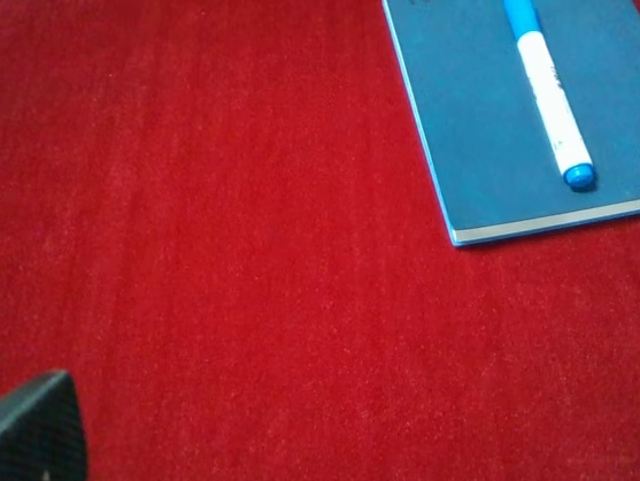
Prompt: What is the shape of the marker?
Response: The marker has a long, slender cylindrical shape.

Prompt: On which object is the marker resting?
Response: On the blue notebook.

Prompt: What distance is the pen @ (547, 89) from the camera at?
Response: 395 mm.

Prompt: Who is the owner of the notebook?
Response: The owner of the notebook cannot be determined from the photo.

Prompt: If I'm looking through this camera, how far away is the blue notebook @ (477, 147)?
Response: 398 mm.

